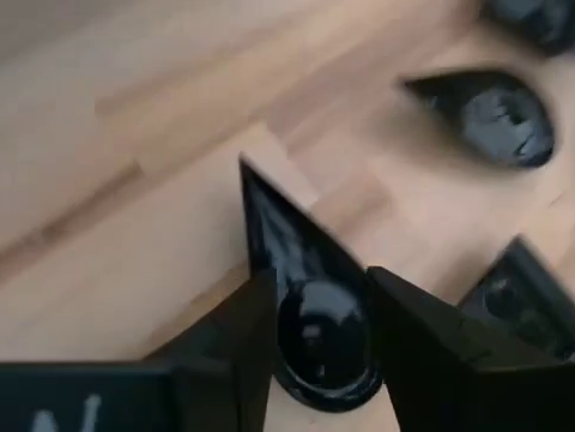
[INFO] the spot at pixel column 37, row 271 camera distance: 13.0cm.
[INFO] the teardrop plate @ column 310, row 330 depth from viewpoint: 11.8cm.
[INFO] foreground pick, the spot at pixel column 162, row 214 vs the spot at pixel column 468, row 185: The spot at pixel column 162, row 214.
